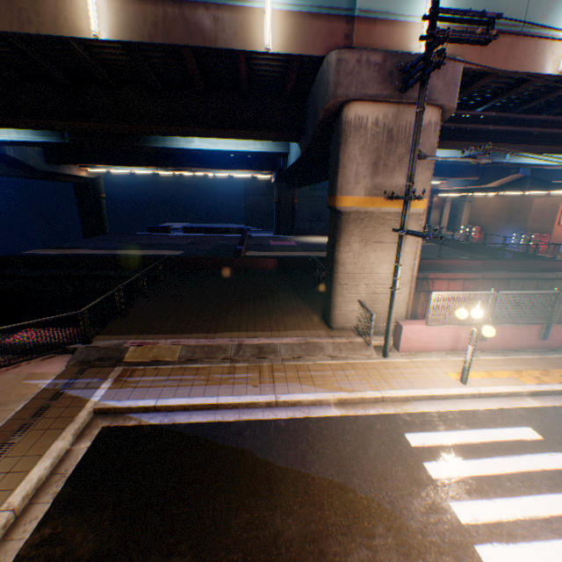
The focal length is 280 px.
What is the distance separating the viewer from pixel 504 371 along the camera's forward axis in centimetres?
871

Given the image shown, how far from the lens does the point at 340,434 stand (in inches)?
254

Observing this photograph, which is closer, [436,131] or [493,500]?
[493,500]

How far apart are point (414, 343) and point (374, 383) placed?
8.47 feet

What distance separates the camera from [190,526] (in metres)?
4.55

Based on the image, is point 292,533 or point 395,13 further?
point 395,13

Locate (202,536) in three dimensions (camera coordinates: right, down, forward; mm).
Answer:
(-1233, 4017, 4410)

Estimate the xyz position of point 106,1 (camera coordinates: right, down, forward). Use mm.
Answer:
(-4996, -8017, 8055)

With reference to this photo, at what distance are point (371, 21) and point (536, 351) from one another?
12308 mm

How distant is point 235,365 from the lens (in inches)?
339

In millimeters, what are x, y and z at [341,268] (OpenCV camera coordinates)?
(2182, -462, 10195)

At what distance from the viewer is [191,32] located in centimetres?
843

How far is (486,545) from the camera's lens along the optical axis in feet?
14.4

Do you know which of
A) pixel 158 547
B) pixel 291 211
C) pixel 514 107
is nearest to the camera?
pixel 158 547

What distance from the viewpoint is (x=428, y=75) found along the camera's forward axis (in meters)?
6.83

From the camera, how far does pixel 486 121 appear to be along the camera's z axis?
13.2 m

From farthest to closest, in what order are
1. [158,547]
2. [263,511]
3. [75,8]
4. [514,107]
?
[514,107]
[75,8]
[263,511]
[158,547]

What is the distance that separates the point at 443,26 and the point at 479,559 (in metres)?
13.4

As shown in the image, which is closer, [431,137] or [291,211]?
[431,137]

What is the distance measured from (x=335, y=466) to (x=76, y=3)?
1375 centimetres

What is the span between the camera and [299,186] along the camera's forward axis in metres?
28.3

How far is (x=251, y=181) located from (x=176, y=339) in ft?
142

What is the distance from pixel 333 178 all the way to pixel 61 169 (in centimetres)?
3149
